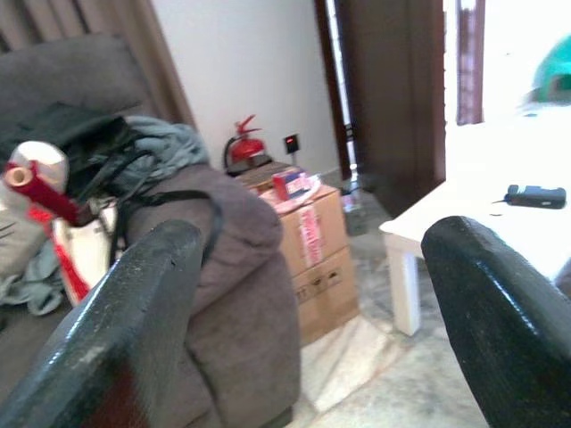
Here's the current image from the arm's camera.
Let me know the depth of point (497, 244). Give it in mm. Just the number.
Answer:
77
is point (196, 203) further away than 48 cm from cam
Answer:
Yes.
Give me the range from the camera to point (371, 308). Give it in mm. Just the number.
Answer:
1120
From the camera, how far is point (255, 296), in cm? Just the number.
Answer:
66.3
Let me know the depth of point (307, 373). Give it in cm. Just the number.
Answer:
97.3
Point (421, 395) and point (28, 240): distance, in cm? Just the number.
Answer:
92.1
